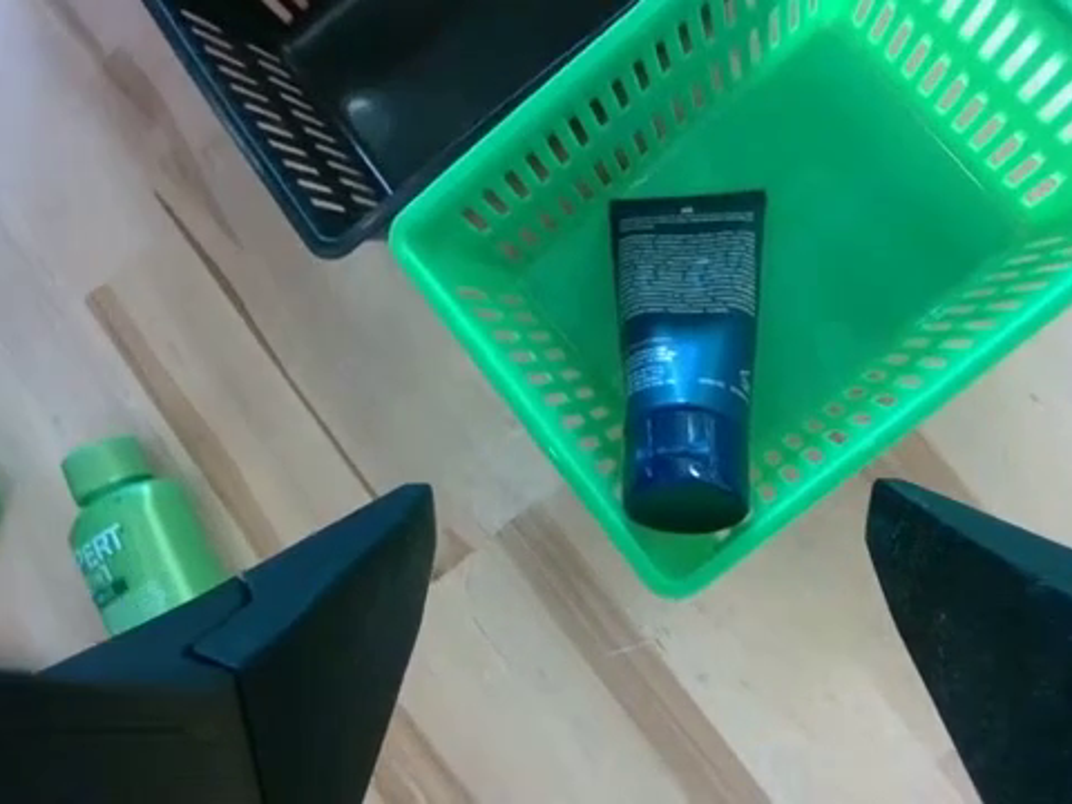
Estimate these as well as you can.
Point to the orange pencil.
I can't answer that: there isn't an orange pencil in the photo.

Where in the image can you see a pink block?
No pink block in view, so I can't say.

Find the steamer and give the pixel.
I can't spot any steamer.

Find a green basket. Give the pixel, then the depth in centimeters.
[1053, 202], 18.7 cm

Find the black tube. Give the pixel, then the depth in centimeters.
[684, 356], 17.2 cm

